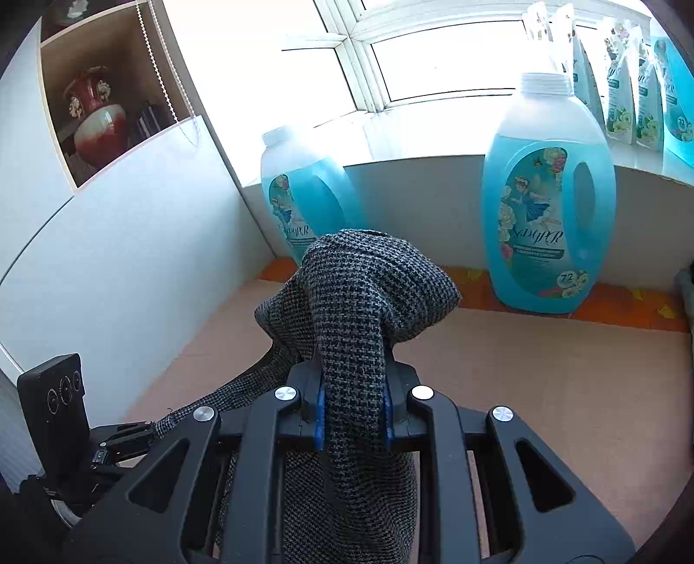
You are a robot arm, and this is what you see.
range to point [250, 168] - 0.553 metres.
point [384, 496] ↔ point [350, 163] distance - 0.388 metres.
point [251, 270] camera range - 0.609 metres.
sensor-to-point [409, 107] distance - 0.866 metres.
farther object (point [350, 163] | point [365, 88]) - Point [365, 88].
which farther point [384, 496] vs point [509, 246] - Point [509, 246].
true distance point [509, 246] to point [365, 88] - 0.978 metres.
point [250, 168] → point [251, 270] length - 0.240 metres.
